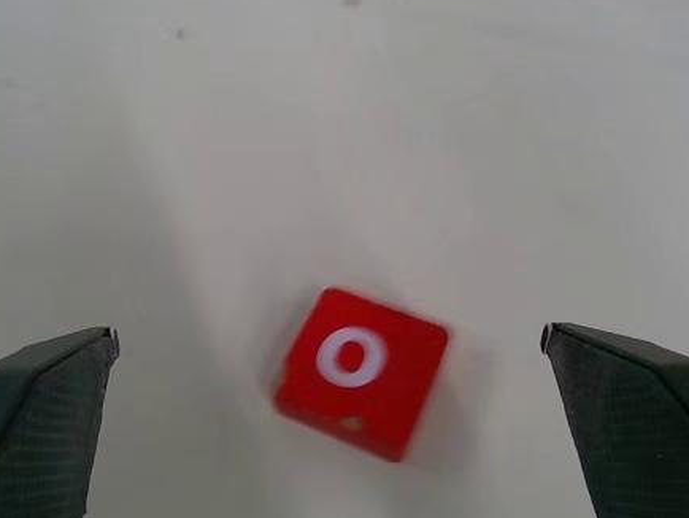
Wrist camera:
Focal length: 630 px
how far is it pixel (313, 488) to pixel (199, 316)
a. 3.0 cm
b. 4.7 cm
b

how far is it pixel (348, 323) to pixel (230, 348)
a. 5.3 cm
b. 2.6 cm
b

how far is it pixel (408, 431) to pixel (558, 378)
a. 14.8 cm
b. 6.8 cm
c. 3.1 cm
c

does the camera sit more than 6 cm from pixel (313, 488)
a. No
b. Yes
b

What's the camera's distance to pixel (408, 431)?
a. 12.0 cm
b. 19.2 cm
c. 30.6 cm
a

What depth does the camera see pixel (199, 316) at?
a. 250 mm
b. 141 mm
b

